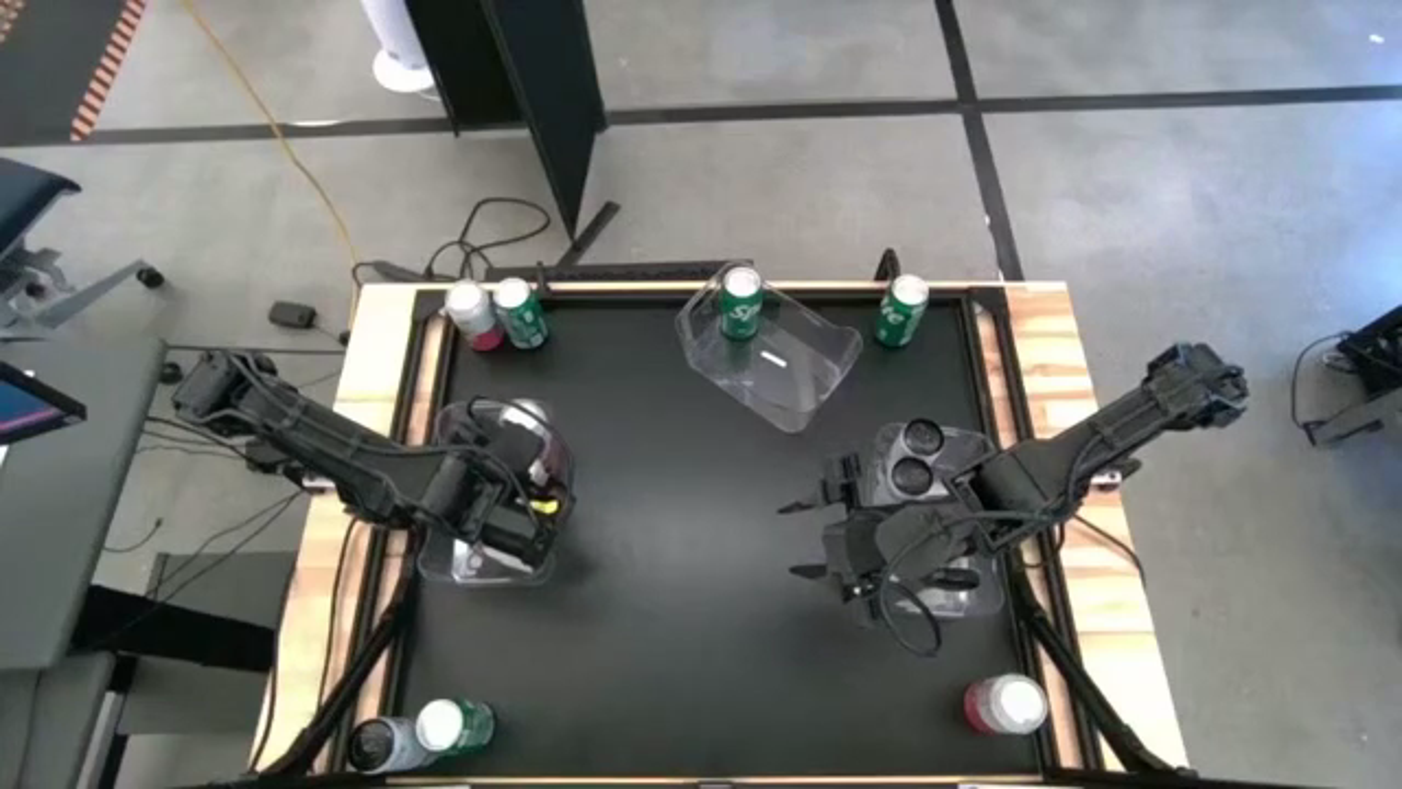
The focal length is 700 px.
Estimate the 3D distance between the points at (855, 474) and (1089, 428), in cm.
21.9
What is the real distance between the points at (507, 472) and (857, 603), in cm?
42.5
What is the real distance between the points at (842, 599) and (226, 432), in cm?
63.8
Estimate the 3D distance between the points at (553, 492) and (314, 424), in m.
0.280
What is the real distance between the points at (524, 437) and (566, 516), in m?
0.113
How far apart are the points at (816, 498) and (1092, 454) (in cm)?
26.1
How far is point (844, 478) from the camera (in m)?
0.706
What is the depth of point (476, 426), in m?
0.878
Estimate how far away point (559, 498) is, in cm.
85.6
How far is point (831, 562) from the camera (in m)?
0.665
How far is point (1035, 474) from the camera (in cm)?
62.5
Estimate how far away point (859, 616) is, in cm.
70.1
